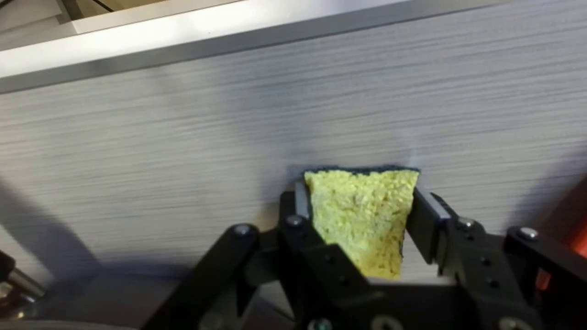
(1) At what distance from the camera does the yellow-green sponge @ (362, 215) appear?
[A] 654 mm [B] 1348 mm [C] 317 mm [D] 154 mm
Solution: D
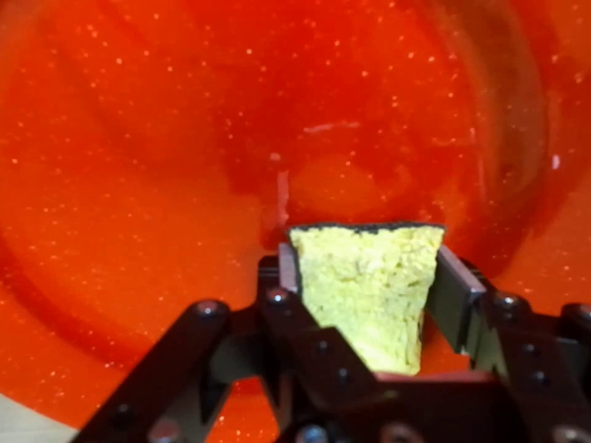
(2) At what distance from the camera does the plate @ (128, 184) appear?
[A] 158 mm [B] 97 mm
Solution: A
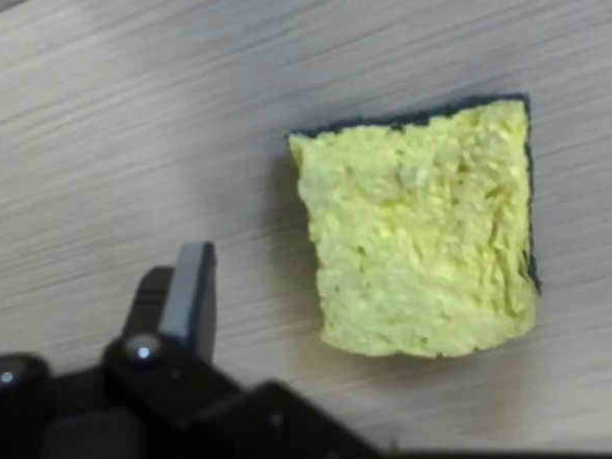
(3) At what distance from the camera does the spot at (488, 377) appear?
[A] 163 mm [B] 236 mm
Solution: B
